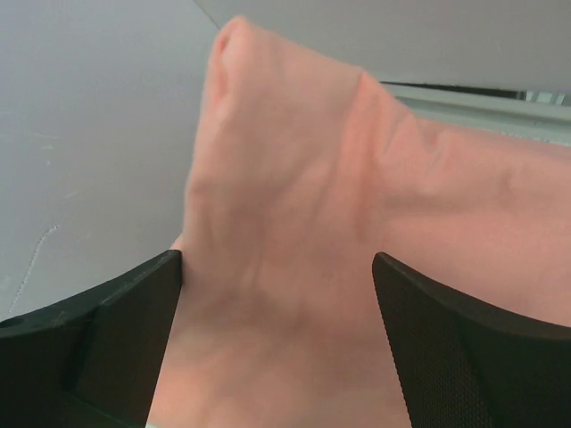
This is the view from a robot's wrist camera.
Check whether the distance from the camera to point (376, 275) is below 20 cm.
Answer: Yes.
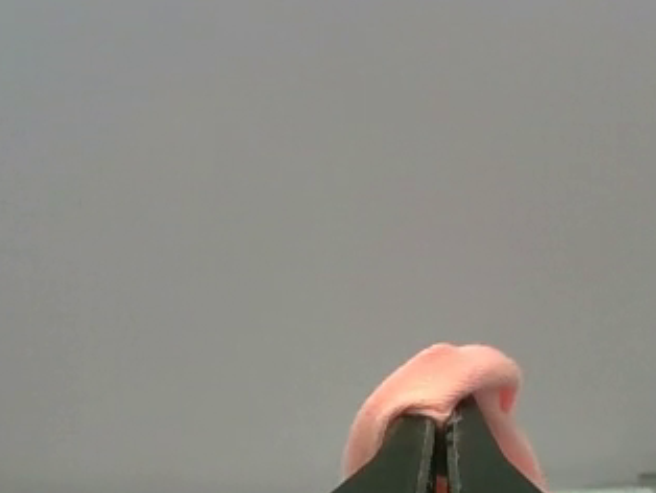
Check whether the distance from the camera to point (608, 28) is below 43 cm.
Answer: No.
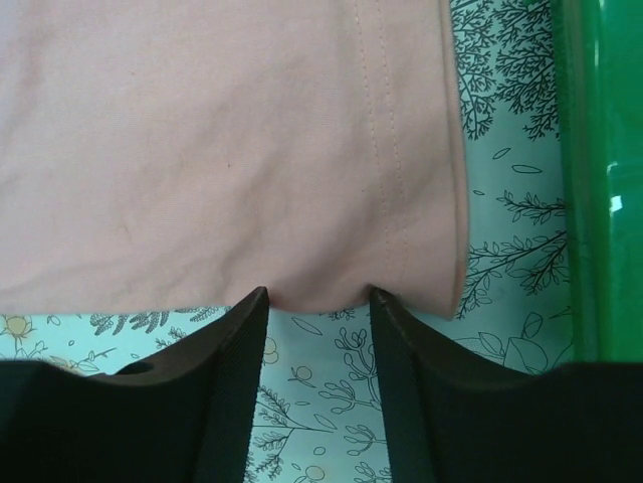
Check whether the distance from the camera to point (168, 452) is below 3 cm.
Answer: No.
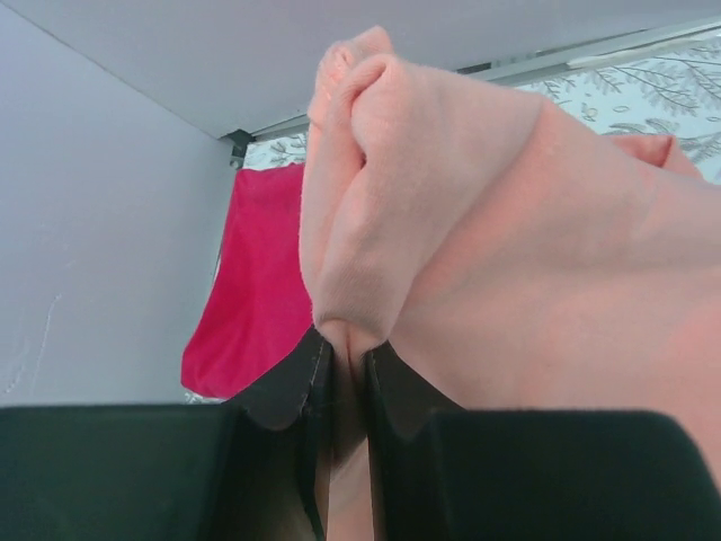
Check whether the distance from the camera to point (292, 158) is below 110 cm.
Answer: Yes.
